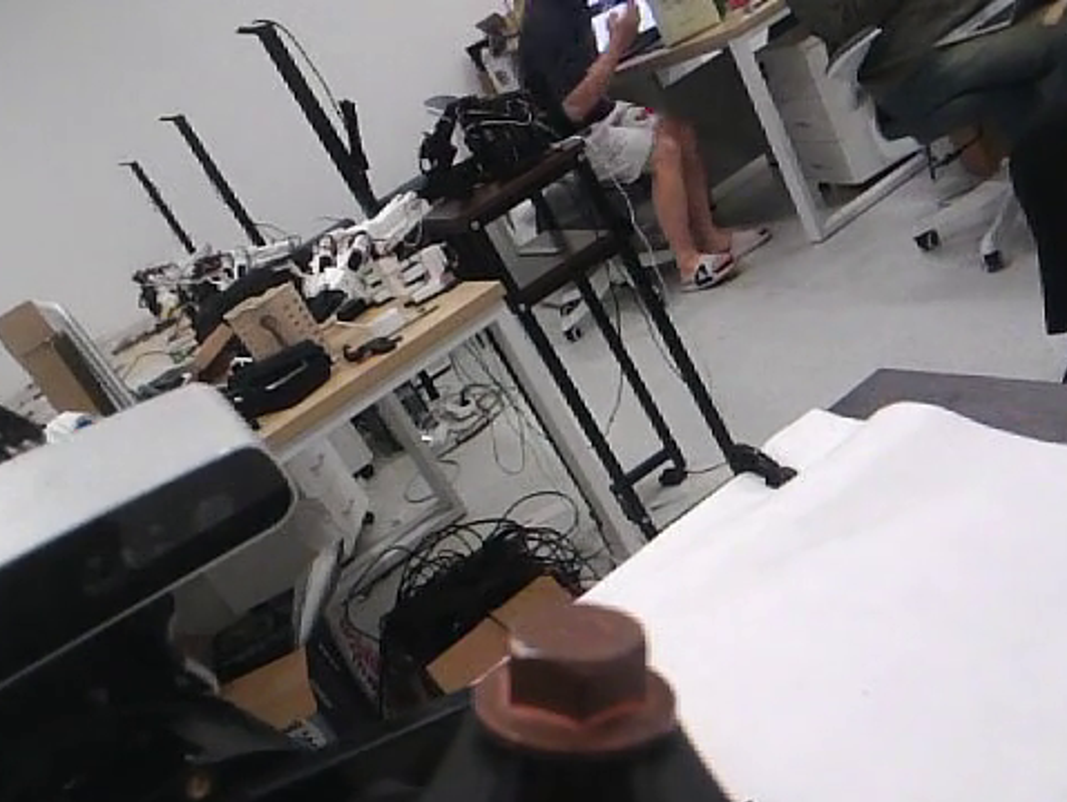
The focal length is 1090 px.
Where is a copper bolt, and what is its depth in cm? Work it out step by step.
Location: (577, 686)
Edge pixels: (483, 679), (664, 679)
Size in pixels = 664 - 483 = 181 px
Physical size ≈ 1.9 cm
Depth = focal length * physical size / size in pixels = 1090 * 1.9 / 181 = 11.4 cm
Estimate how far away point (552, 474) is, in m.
2.901
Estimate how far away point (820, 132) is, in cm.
360.0
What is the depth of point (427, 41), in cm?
390.3
